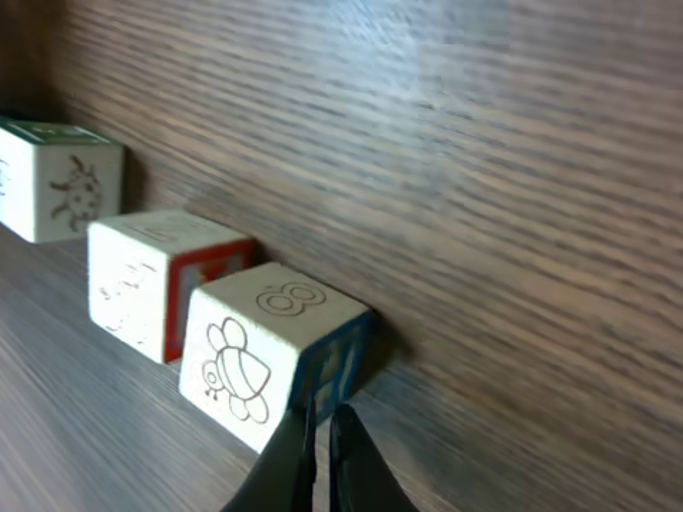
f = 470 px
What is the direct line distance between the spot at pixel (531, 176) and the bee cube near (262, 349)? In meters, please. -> I get 0.061 m.
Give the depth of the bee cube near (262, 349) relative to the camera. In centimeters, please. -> That's 9.0 cm.
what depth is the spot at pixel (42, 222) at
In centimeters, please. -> 13.3 cm, roughly.
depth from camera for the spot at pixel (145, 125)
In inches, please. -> Approximately 5.5 in.
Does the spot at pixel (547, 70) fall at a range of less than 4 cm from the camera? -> No
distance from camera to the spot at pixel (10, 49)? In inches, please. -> It's roughly 6.8 in from the lens.
